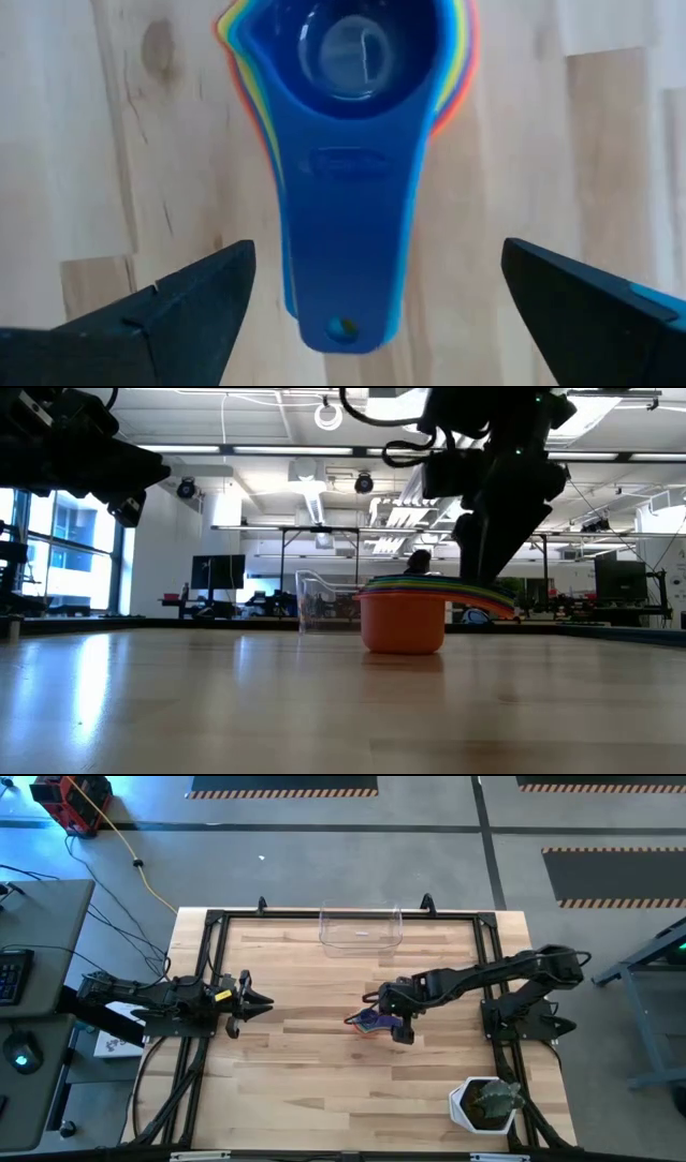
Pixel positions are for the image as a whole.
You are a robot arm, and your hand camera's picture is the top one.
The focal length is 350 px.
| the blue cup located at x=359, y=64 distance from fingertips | 58 mm. |
